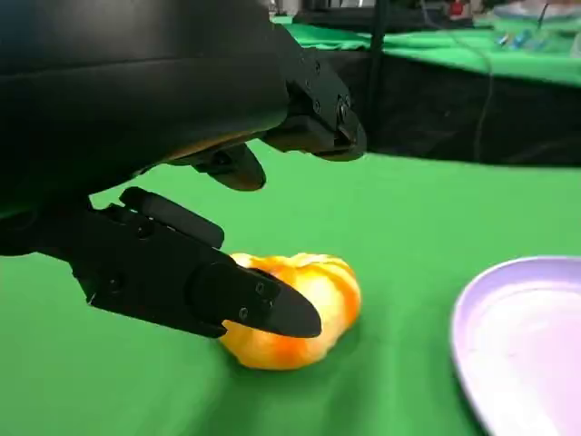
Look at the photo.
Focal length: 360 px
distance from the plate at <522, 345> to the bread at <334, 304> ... 131 millimetres.
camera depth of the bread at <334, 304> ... 201 millimetres.
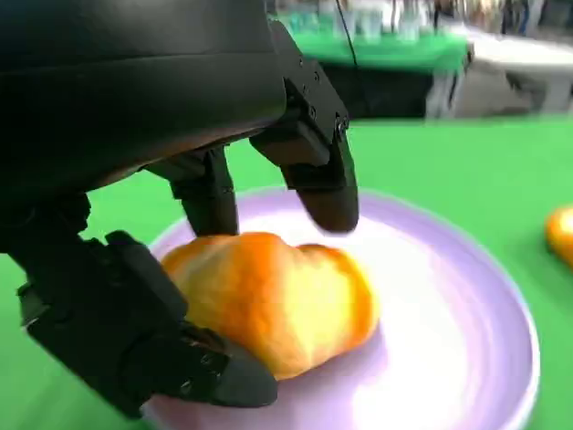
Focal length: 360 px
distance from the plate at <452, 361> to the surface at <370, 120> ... 711 millimetres.
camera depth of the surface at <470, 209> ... 297 millimetres.
